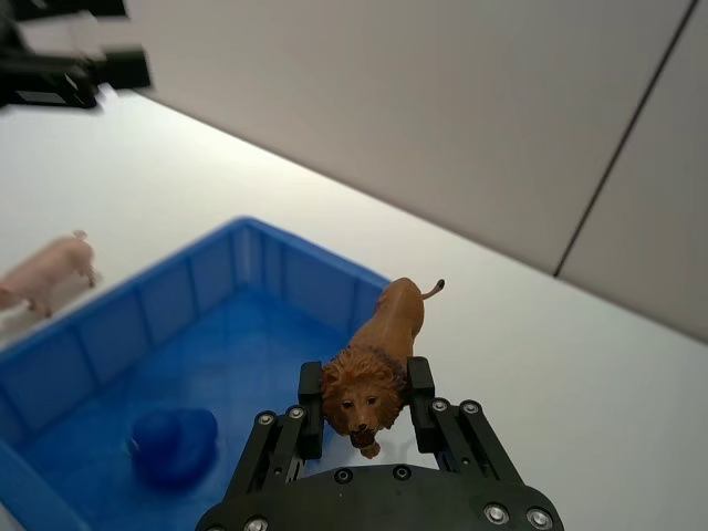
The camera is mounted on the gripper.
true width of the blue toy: 5.0 centimeters
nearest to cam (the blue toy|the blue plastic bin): the blue toy
